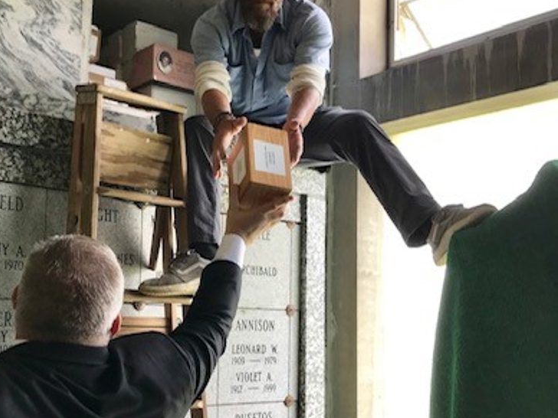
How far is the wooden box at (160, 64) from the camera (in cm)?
318.8
